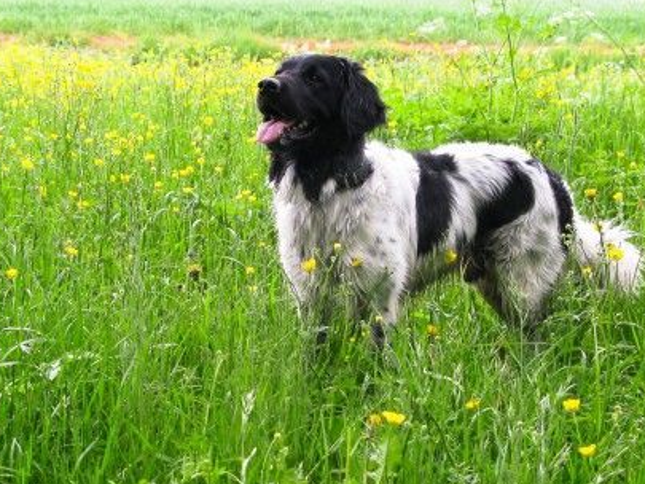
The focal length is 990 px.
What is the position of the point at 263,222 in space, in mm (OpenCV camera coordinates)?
(-262, -89, 4397)

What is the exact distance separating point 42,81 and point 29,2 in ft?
89.6

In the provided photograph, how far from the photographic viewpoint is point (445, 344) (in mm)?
2989

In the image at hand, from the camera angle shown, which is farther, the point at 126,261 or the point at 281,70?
the point at 281,70

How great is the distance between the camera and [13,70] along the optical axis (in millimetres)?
7755

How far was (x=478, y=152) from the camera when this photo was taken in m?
4.30

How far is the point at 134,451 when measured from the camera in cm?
245

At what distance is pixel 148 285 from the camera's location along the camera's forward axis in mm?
3403

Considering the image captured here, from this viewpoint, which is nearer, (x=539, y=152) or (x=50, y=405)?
(x=50, y=405)

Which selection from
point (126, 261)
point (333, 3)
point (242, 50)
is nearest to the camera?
point (126, 261)

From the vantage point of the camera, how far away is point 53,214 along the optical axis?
4.05 m

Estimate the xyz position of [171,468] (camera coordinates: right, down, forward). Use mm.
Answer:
(-378, 567, 2480)

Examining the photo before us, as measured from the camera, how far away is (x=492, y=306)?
431 cm

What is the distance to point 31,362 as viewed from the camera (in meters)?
2.77

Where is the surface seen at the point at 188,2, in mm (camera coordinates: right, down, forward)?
(-5043, -9038, 37223)

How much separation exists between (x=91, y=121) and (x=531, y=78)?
116 inches

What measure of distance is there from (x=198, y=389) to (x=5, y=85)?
5.37 metres

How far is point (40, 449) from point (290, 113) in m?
1.67

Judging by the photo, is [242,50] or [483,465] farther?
[242,50]

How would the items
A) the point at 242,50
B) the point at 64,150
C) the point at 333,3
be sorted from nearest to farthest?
the point at 64,150, the point at 242,50, the point at 333,3

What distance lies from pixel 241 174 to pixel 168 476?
2.80 meters

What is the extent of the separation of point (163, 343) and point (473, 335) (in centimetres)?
96

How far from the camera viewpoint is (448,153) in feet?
14.0
